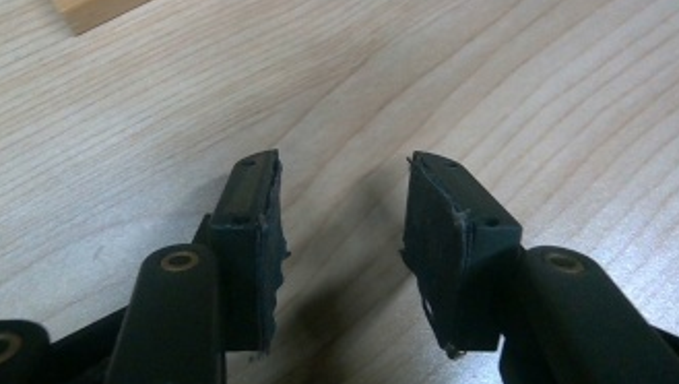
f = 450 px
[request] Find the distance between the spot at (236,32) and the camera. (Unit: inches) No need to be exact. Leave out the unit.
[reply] 5
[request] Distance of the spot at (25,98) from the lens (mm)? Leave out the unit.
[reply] 116
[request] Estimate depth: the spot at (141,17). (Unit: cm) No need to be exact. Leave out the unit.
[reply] 13
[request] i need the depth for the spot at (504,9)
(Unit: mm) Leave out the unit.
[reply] 137
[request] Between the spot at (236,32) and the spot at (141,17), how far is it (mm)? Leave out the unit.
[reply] 29
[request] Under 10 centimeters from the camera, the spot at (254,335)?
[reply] Yes
